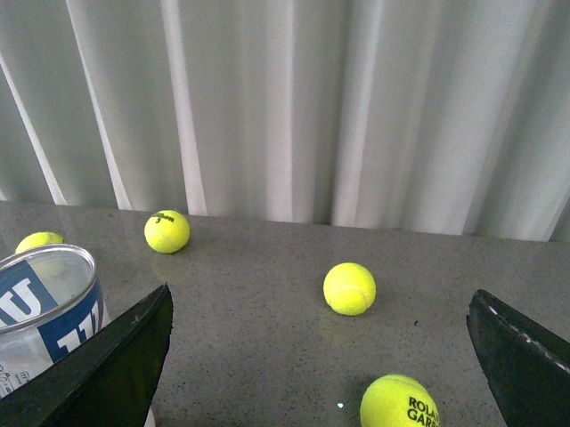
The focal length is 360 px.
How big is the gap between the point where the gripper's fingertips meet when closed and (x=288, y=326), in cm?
36.6

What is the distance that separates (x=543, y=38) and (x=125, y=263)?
70.7cm

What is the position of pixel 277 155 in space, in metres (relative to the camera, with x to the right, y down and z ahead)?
(-0.014, -0.107, 0.609)

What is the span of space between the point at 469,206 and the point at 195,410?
0.547 metres

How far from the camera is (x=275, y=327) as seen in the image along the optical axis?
0.446 metres

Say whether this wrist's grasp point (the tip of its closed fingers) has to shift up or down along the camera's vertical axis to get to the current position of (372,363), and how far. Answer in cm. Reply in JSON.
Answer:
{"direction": "down", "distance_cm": 14.4}

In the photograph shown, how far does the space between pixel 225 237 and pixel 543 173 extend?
21.51 inches

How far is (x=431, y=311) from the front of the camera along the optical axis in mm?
474

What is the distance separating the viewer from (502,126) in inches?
22.41

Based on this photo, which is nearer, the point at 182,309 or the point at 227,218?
the point at 182,309

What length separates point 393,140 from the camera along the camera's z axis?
22.97 inches

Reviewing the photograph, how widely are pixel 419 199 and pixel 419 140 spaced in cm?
11.1

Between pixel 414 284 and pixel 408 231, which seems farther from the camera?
pixel 408 231

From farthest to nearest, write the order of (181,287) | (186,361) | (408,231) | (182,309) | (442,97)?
(408,231), (442,97), (181,287), (182,309), (186,361)

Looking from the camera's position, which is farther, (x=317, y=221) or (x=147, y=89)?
(x=317, y=221)

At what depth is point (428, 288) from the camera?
51.6 cm

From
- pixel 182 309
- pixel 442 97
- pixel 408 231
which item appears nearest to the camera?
pixel 182 309

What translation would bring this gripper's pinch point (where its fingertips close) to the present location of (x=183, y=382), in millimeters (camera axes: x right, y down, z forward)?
(-118, 155, 279)

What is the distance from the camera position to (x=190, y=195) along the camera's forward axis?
66.1cm

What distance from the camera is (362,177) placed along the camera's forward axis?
0.606 metres

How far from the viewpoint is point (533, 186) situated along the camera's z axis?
23.67 inches

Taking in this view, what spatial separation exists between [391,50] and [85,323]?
0.502 metres

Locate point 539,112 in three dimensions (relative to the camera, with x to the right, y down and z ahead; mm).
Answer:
(403, -168, 557)

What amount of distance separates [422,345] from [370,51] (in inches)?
15.80

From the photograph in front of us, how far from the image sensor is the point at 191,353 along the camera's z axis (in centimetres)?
41.2

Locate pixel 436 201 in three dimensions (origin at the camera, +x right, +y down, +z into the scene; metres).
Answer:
(0.270, -0.029, 0.631)

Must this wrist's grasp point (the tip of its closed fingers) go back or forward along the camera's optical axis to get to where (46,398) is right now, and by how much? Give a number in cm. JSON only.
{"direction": "back", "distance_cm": 4.0}
